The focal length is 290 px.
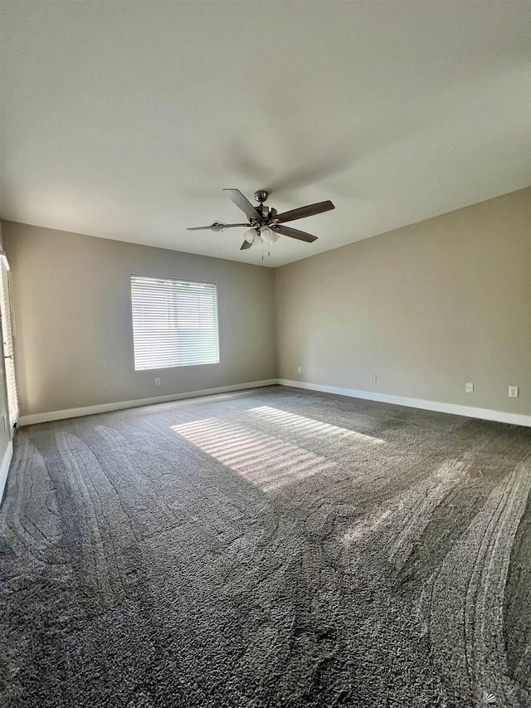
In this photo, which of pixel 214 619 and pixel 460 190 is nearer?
pixel 214 619

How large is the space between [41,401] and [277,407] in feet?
10.8

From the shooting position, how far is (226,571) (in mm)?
1352

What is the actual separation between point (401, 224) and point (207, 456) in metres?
4.05

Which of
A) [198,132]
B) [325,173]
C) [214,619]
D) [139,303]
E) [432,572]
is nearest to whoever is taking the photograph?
[214,619]

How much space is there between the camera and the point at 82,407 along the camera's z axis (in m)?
4.26

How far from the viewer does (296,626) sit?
1.07 meters

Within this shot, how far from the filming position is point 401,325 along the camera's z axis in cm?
438

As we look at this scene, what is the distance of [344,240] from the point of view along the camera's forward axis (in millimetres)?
4781

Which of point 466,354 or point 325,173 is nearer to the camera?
point 325,173

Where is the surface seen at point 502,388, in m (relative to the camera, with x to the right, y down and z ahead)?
(2.82, 0.40, 3.45)

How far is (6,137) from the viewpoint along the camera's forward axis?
2.15 metres

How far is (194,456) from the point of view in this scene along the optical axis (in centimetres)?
268

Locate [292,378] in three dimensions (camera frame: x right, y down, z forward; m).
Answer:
(0.58, 0.52, 6.26)

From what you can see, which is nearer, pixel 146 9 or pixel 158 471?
pixel 146 9

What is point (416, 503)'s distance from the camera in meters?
1.86

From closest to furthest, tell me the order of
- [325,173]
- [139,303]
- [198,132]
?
[198,132] → [325,173] → [139,303]

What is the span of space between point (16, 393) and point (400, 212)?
541 cm

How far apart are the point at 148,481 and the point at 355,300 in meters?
4.13

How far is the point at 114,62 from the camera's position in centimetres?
164

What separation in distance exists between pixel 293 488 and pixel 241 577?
83cm

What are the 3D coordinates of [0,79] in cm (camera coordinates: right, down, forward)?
(-155, -161, 170)

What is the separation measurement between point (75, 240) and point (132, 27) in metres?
3.42
